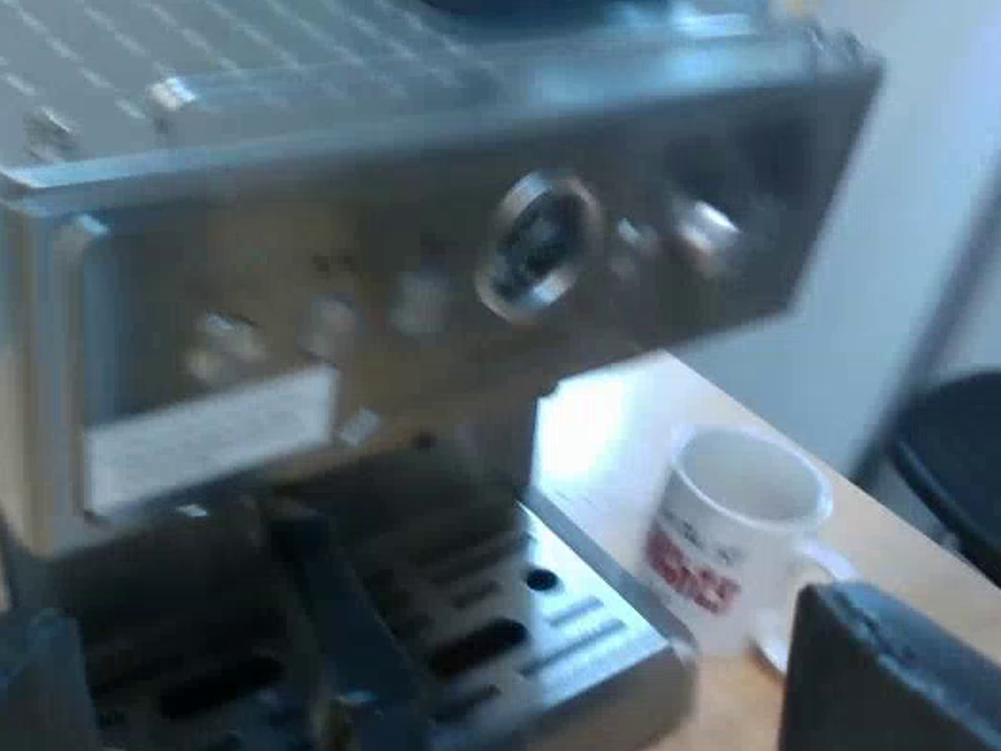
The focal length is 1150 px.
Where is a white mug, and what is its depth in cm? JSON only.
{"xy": [730, 547], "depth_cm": 56.5}
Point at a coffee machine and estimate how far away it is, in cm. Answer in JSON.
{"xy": [195, 232], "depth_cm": 24.9}
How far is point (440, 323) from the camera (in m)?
0.32
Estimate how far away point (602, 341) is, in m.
0.37
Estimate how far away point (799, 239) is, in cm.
41.4
